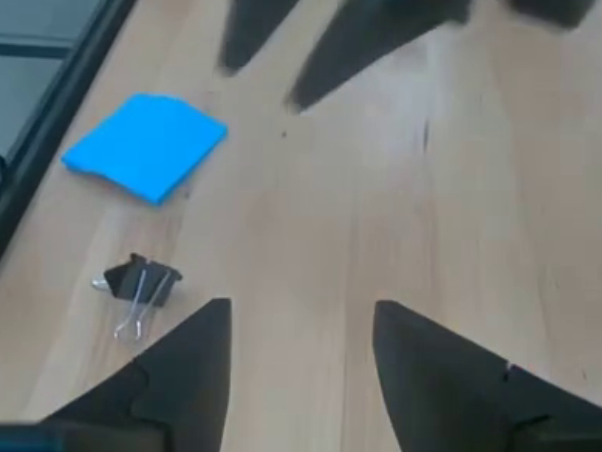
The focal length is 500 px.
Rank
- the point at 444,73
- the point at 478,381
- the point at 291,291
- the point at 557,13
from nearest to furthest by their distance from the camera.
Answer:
the point at 478,381, the point at 557,13, the point at 291,291, the point at 444,73

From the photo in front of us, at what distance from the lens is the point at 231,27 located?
0.213 meters

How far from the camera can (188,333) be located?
0.269 ft

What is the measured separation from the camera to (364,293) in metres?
0.253

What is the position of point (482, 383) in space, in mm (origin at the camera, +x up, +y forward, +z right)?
(-21, 69, 24)

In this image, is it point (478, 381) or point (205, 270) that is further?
point (205, 270)

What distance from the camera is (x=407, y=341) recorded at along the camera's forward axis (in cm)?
8.8

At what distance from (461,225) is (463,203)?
0.62 inches

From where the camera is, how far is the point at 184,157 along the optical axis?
30.0cm

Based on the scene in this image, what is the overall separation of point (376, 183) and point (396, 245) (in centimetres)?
4.5

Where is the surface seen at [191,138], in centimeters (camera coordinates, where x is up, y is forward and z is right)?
(5.4, 30.9, -6.9)

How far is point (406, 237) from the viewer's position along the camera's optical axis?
0.275 metres

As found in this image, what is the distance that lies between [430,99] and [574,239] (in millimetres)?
128

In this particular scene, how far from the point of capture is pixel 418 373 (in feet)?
0.274

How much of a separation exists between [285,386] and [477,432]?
0.539 ft

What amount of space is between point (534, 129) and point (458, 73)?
0.068 m

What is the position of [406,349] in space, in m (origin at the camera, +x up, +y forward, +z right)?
(-0.022, 0.089, 0.018)

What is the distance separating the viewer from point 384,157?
0.311 meters

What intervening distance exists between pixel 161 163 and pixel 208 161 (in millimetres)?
29

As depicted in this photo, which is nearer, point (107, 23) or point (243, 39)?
point (243, 39)

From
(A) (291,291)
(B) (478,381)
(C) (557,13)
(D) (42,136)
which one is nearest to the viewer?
(B) (478,381)

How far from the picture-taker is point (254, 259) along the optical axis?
0.263 meters

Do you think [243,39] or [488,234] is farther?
[488,234]
